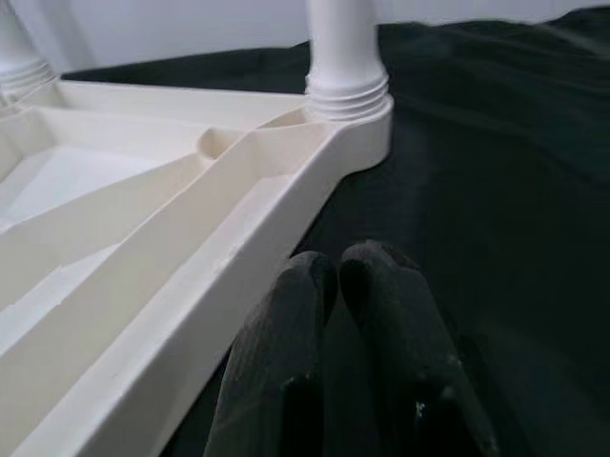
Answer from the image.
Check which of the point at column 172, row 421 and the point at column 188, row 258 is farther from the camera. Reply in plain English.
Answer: the point at column 188, row 258
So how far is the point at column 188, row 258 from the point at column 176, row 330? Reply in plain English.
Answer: Roughly 7.4 centimeters.
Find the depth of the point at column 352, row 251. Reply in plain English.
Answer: 9.4 centimeters or so.
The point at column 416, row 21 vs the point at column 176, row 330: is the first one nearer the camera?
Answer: No.
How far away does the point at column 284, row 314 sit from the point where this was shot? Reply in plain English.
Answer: Around 6.7 centimeters.
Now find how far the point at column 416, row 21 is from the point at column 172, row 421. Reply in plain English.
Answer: Roughly 36.9 centimeters.
